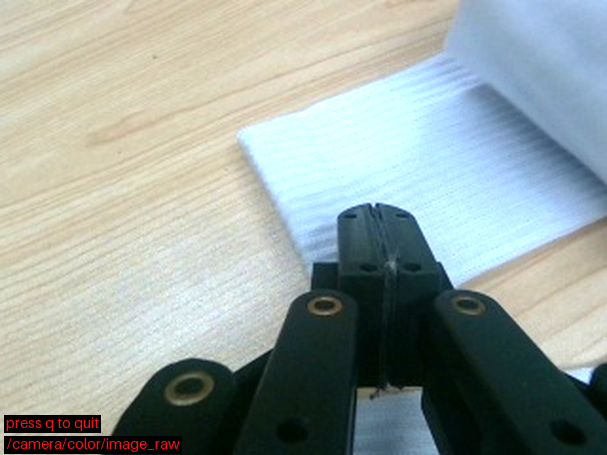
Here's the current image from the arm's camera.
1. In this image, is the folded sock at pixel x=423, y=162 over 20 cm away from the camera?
No
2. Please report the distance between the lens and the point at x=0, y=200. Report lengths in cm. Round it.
~14 cm
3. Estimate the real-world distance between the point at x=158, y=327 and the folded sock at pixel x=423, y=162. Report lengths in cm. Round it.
~9 cm
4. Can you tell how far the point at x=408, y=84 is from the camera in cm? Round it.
~14 cm
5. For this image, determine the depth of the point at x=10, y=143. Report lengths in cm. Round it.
~15 cm
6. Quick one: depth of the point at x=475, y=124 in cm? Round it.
~12 cm
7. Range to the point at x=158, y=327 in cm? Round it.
~12 cm
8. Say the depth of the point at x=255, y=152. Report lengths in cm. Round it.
~13 cm
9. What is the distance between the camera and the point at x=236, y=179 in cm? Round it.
~13 cm
